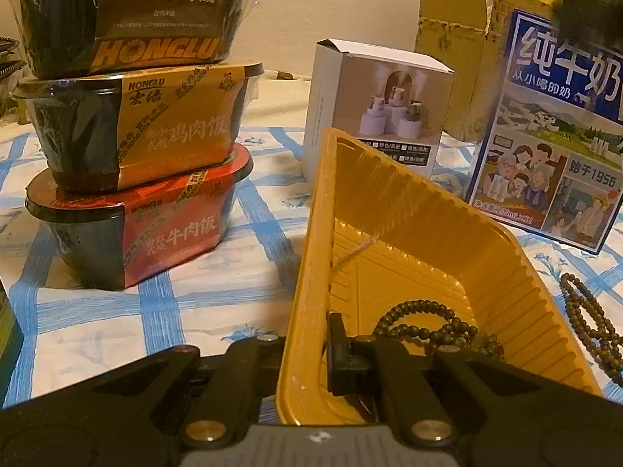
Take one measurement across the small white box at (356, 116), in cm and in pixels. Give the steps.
True span ≈ 16.0 cm
Edges: (308, 110), (443, 127)
Span in pixels = √((443 − 308)² + (127 − 110)²) = 136 px
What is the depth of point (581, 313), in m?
0.333
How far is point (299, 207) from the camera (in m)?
0.454
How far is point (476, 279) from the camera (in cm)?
34.5
